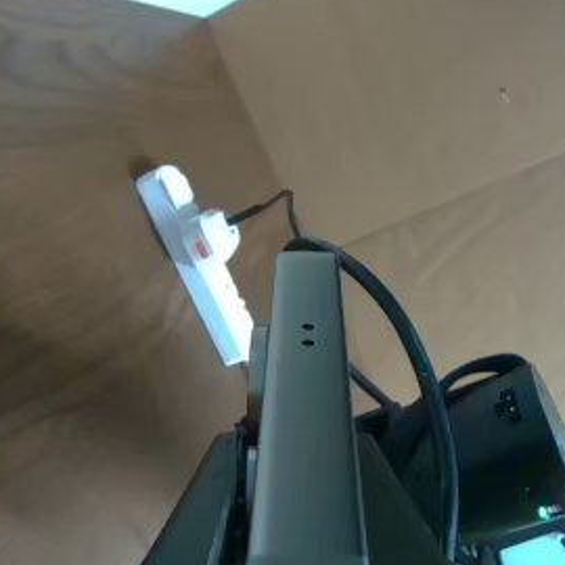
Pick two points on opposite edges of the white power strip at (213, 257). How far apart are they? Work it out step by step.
Real size ≈ 5.9 cm
Edge pixels: (181, 275), (235, 247)
Size in pixels = √((235 − 181)² + (275 − 247)²) = 61 px
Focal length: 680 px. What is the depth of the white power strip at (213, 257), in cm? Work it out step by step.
Distance = focal length × real size ÷ size in pixels = 680 × 5.9 ÷ 61 = 65.8 cm
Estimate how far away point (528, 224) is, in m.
1.009
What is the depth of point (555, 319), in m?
1.023
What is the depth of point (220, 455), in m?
0.082
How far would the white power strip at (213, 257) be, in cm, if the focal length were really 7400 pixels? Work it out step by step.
Distance = focal length × real size ÷ size in pixels = 7400 × 5.9 ÷ 61 = 715.7 cm
